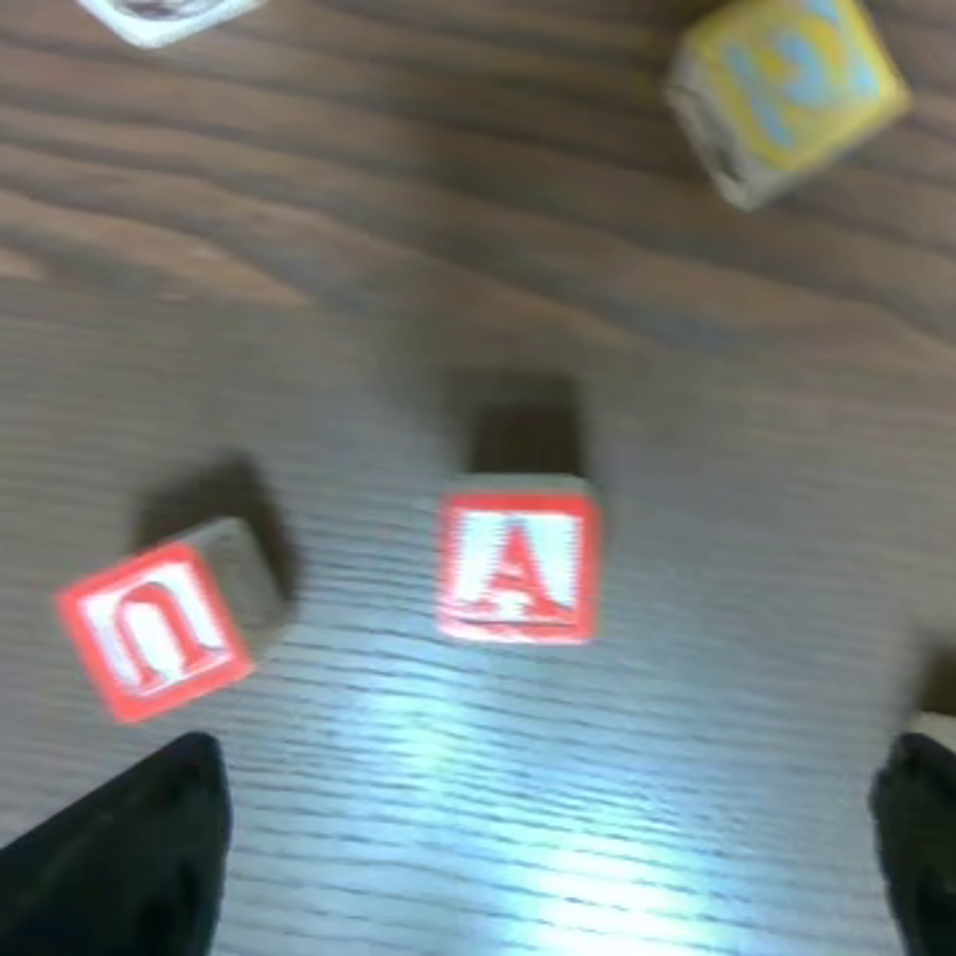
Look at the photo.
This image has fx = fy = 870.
Which way along the image's horizontal axis does the cube seen at column 519, row 519 need to go to meet the block seen at column 171, row 614? Reply with left or right. left
At a 1 inch opening, is the block seen at column 171, row 614 narrow enough for the gripper fingers? no
